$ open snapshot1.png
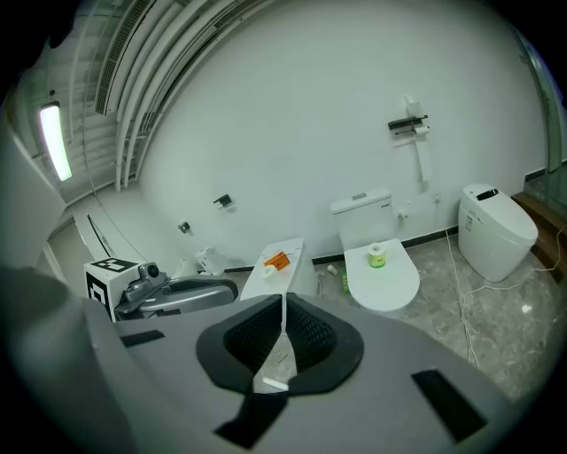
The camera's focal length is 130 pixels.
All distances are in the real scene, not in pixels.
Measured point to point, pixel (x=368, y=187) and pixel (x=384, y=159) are 24.3 cm apart.
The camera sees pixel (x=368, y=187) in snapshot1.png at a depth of 92.3 cm.
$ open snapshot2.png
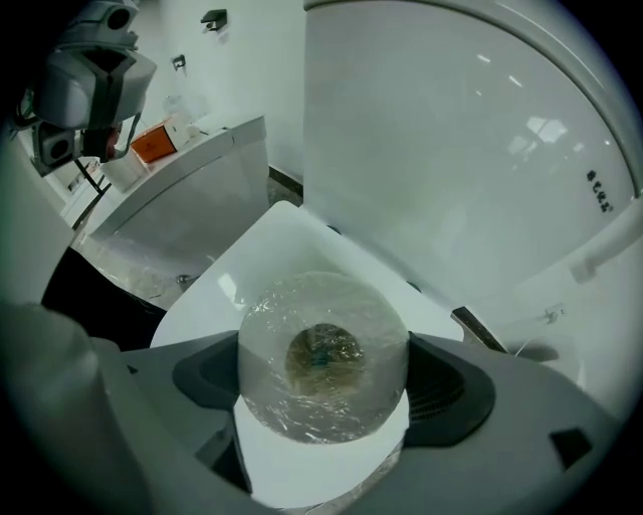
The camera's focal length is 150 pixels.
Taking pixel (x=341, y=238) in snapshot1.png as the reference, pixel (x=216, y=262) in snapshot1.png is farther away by 69.6 cm.
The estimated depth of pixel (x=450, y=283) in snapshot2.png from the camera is 17.9 cm.
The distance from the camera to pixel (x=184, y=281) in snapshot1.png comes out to 15.1 cm.
